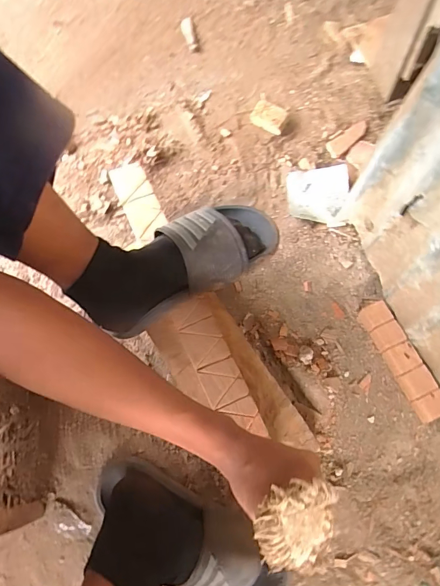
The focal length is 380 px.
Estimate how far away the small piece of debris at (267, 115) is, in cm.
76.9
